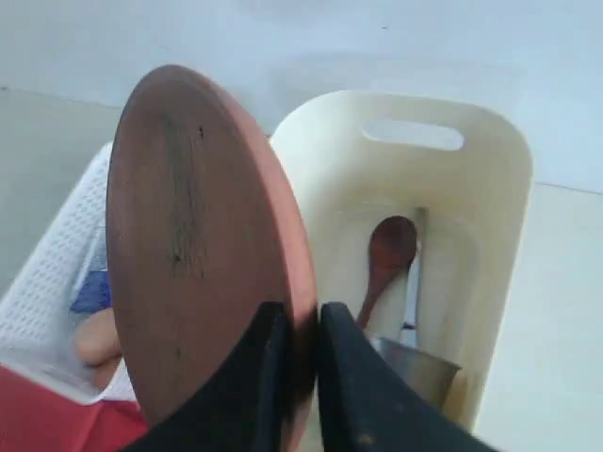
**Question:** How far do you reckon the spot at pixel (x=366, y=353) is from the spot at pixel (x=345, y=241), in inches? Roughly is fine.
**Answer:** 14 in or so.

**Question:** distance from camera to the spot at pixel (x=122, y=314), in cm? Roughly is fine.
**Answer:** Depth: 20 cm.

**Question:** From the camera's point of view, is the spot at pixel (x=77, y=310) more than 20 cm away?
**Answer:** yes

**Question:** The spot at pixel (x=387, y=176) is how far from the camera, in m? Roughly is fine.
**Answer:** That's 0.41 m.

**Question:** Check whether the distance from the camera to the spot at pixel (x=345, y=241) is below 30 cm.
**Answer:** no

